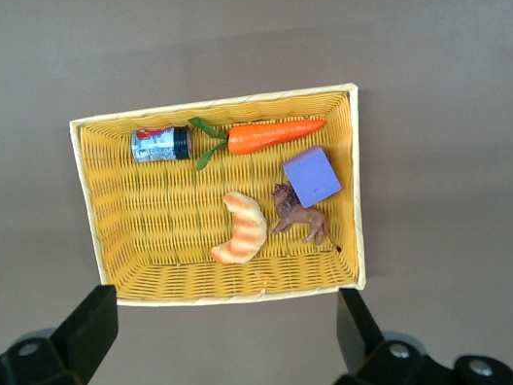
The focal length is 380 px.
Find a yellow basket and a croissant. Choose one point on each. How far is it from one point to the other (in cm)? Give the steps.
Yellow basket: at (157, 215), depth ~ 59.4 cm
Croissant: at (246, 242), depth ~ 56.0 cm
Offset in the image plane ~ 14.5 cm
Depth offset = 59.4 - 56.0 = 3.4 cm
Straight-line distance = sqrt(offset in the image plane**2 + depth offset**2) = sqrt(14.5**2 + 3.4**2) = 14.9 cm
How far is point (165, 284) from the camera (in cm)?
58.2
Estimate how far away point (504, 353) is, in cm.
61.5
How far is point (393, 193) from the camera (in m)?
0.58
